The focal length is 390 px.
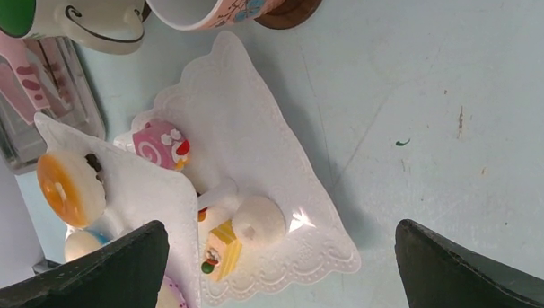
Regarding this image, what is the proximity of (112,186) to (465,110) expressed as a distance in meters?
0.279

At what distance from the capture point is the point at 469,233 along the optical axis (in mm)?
299

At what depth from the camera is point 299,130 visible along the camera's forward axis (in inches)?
14.19

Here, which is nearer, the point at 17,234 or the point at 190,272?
the point at 190,272

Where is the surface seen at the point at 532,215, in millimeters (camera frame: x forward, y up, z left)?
(271, -45, -189)

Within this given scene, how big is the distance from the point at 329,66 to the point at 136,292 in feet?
0.838

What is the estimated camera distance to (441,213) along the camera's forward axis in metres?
0.308

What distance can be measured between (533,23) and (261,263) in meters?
0.328

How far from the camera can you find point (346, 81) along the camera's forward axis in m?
0.321

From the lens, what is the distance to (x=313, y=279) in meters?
0.376

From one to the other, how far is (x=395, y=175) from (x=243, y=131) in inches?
5.99

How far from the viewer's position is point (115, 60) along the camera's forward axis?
1.562 ft

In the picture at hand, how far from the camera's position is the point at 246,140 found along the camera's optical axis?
1.278ft

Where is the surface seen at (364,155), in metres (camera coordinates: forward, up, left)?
(0.332, -0.002, -0.079)

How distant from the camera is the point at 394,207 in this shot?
12.96 inches

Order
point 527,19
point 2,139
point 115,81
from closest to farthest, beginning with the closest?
point 527,19, point 115,81, point 2,139

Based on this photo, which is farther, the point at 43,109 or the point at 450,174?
the point at 43,109

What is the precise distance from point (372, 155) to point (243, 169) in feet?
0.459

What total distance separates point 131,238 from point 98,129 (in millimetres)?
460

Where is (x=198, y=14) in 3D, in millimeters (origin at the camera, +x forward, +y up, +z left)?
(276, 96, 51)

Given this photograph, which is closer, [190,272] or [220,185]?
[190,272]

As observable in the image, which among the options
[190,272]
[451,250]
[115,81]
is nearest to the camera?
[451,250]

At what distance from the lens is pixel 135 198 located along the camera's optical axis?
30.4 cm
